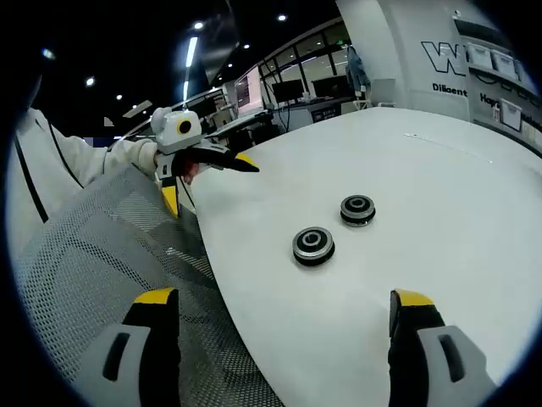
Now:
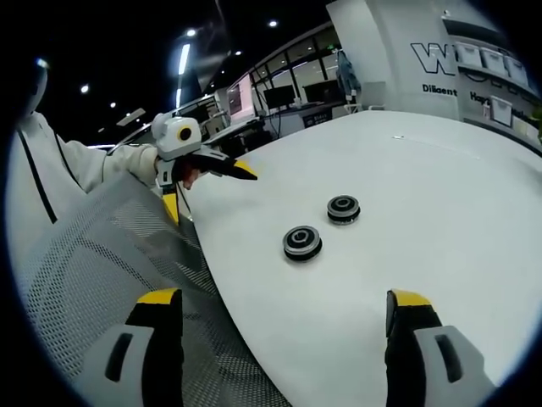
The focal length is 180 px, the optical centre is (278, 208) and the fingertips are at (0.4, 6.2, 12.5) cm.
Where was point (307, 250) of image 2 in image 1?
[319, 255]
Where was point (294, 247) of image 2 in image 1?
[305, 250]
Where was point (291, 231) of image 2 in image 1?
[302, 233]
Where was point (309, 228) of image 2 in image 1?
[321, 230]
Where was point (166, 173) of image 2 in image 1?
[166, 166]
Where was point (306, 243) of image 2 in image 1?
[318, 247]
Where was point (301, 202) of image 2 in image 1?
[310, 200]
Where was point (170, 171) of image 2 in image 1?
[170, 165]
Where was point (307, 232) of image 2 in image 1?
[320, 234]
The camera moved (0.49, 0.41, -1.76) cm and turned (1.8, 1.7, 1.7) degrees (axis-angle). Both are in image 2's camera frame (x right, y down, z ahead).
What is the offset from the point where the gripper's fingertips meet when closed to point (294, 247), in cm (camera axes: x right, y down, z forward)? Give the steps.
Same point in image 1: (305, 250)
Lens distortion: small
Corrected for the turn = (305, 250) rotated by (-1.8, -1.7, -1.7) degrees = (301, 255)
Disparity in y = 255 − 247 = 8 px, too small to triangulate
Depth by eye ≈ 19.0 cm
Right of the camera = (x − centre x) × depth ÷ focal length = (294 − 278) × 19.0 ÷ 180 = 1.7 cm
Down from the camera = (y − centre y) × depth ÷ focal length = (247 − 208) × 19.0 ÷ 180 = 4.1 cm
Offset = (right, down, depth) − fingertips = (1.7, 4.1, 19.0) − (0.4, 6.2, 12.5) = (1.3, -2.1, 6.5) cm
Would closing now pinch that exact spot? no
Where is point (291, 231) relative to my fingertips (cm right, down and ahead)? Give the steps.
Same point in image 1: (302, 233)
Lens distortion: small
Corrected for the turn = (302, 233) rotated by (-1.8, -1.7, -1.7) degrees = (298, 238)
Disparity in x = 298 − 291 = 7 px, too small to triangulate
Depth by eye ≈ 21.0 cm
Right of the camera = (x − centre x) × depth ÷ focal length = (291 − 278) × 21.0 ÷ 180 = 1.5 cm
Down from the camera = (y − centre y) × depth ÷ focal length = (231 − 208) × 21.0 ÷ 180 = 2.7 cm
Offset = (right, down, depth) − fingertips = (1.5, 2.7, 21.0) − (0.4, 6.2, 12.5) = (1.1, -3.5, 8.5) cm
Would closing now pinch that exact spot? no
